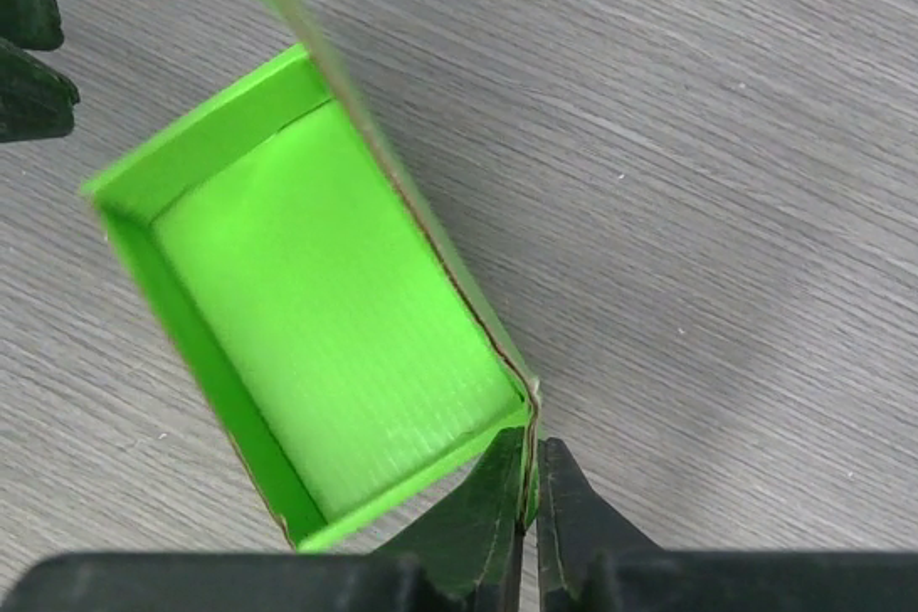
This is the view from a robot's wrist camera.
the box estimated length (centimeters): 13
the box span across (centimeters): 8
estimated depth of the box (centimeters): 21
